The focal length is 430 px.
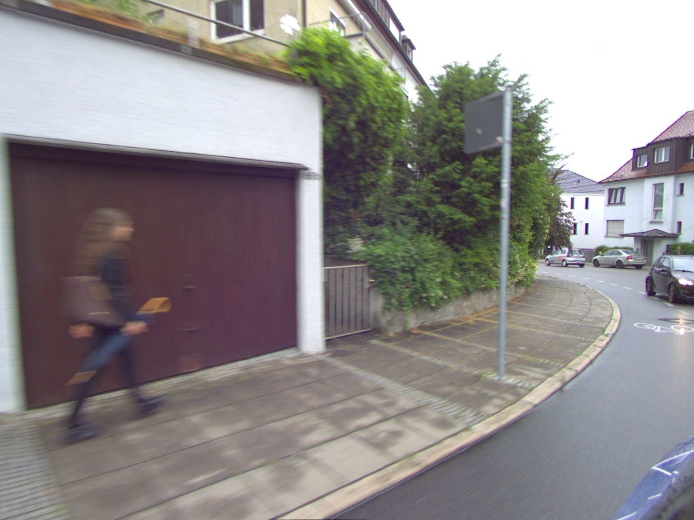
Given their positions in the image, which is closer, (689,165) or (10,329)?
(10,329)

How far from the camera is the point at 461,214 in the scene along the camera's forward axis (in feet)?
25.4

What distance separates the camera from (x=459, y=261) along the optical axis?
8513 mm

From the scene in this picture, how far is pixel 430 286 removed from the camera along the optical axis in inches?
283

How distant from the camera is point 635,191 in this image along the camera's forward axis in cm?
4108

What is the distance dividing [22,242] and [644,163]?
4895cm

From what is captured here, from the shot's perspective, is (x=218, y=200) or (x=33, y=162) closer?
(x=33, y=162)

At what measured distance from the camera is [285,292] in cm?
531

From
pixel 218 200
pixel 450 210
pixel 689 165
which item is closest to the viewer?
pixel 218 200

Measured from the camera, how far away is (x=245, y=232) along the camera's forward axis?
4882 mm

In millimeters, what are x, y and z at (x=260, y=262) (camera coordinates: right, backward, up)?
(-1028, -5072, -27)

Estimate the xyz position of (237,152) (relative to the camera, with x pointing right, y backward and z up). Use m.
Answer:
(-1.20, -4.64, 1.13)

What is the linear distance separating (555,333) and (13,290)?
7.79 meters

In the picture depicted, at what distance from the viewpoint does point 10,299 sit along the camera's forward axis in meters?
3.29

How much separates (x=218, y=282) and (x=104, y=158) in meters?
1.65

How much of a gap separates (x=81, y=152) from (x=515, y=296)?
445 inches

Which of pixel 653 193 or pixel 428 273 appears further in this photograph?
pixel 653 193

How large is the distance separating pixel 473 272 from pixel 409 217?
7.58 ft

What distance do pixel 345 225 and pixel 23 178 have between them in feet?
16.9

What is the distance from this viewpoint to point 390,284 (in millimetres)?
6614

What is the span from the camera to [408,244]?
6.93 m

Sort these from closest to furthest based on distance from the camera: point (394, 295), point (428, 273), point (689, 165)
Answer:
point (394, 295) < point (428, 273) < point (689, 165)

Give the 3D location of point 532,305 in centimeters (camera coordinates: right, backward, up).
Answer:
(455, -1091, -108)
